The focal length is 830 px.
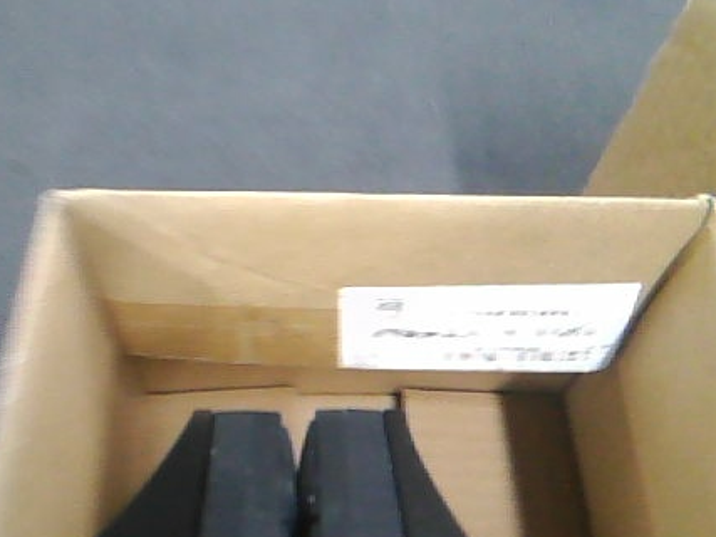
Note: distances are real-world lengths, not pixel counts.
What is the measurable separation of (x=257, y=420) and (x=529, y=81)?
41.0 centimetres

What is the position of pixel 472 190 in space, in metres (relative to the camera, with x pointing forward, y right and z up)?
(0.422, 0.057, 0.039)

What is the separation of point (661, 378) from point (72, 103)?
0.320 meters

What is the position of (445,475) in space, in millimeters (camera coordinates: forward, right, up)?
(318, 32, -77)

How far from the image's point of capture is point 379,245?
0.811 ft

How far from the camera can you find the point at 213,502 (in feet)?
0.270

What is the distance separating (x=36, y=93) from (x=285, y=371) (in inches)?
9.09

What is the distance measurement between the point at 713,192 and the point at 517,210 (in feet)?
0.227

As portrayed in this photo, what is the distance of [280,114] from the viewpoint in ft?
1.442

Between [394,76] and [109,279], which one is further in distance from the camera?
[394,76]

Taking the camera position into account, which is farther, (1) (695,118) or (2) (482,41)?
(2) (482,41)

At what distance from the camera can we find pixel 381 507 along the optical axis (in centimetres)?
8.3

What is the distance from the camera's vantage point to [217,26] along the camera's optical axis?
474mm

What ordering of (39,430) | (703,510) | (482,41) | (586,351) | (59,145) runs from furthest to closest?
(482,41) > (59,145) > (586,351) > (703,510) > (39,430)

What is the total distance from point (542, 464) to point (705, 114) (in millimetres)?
142

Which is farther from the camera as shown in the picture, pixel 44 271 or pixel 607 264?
pixel 607 264

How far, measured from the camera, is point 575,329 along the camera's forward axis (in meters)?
0.286

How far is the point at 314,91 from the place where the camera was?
451 mm

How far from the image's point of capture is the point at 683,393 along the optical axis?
259 mm

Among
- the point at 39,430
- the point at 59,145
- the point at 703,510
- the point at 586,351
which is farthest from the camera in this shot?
the point at 59,145

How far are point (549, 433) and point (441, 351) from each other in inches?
2.61

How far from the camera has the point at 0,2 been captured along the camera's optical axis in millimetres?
470

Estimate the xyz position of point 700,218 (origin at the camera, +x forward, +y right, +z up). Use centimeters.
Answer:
(25.2, 9.9, 1.5)
